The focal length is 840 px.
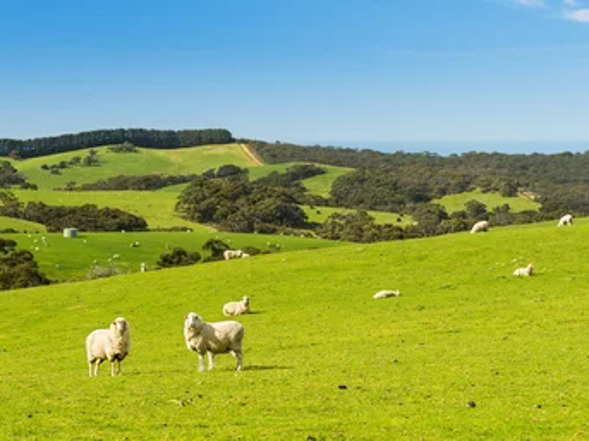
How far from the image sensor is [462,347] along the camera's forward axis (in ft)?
90.8

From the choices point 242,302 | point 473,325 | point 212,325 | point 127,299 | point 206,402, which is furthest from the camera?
point 127,299

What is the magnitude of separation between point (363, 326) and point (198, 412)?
17.7 meters

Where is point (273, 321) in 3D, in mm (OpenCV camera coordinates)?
(-943, 4741, 39486)

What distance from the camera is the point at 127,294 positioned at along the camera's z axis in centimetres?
5283

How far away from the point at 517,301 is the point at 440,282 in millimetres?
8321

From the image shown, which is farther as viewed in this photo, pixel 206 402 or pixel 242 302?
pixel 242 302

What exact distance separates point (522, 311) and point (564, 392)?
16797 mm

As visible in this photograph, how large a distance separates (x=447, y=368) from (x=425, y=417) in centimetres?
687

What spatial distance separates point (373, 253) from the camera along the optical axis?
57.0 meters

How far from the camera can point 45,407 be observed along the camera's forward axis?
19572 mm

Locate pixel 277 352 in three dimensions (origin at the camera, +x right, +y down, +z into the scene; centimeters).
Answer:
(-60, 474, 3025)

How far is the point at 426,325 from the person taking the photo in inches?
1339

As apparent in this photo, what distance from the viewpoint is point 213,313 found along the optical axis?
44.4 metres

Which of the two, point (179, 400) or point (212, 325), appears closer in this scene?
point (179, 400)

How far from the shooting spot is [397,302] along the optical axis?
135 ft

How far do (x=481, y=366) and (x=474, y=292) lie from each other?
62.7 ft

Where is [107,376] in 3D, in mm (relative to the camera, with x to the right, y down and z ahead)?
(-5569, 4684, 25806)

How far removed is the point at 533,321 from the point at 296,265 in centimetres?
2545

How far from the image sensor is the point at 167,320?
143 feet

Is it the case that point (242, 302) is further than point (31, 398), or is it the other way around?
point (242, 302)

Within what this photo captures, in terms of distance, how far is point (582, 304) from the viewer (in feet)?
115

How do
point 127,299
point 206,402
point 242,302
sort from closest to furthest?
point 206,402, point 242,302, point 127,299
